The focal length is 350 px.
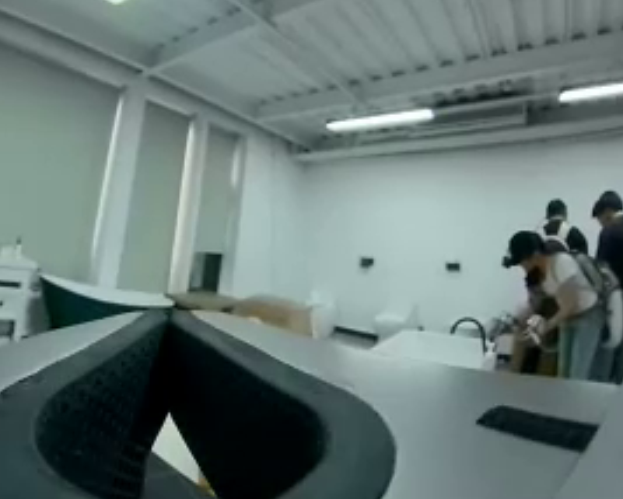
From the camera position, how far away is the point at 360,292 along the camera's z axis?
5.211 m

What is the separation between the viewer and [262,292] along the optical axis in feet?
16.482

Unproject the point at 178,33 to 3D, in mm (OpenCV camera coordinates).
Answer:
(-1030, -1837, 2486)

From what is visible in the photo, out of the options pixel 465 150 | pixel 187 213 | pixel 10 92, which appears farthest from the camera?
pixel 465 150

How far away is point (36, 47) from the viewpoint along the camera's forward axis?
76.30 inches

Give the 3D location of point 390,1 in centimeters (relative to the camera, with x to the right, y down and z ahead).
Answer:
(69.8, -166.5, 222.9)

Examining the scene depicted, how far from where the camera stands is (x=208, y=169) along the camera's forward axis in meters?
4.014

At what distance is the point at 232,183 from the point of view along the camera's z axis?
14.508 feet

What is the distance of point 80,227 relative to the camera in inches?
105.91

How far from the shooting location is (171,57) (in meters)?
2.606

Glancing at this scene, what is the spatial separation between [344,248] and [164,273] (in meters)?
2.620

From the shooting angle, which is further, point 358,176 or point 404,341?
point 358,176

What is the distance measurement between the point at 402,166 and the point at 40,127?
440.3cm

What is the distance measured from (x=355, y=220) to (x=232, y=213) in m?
1.789

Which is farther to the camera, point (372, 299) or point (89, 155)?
point (372, 299)

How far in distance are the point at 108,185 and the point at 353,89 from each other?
8.900 feet

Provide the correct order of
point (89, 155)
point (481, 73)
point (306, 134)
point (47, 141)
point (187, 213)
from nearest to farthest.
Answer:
point (47, 141) < point (89, 155) < point (481, 73) < point (187, 213) < point (306, 134)

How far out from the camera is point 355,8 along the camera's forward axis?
2.305 m

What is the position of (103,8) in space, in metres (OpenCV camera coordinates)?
(-1.508, -1.872, 1.964)

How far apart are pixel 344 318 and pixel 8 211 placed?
4404 millimetres

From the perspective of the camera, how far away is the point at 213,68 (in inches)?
124.48

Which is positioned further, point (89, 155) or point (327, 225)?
point (327, 225)

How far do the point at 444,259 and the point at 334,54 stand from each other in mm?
2868
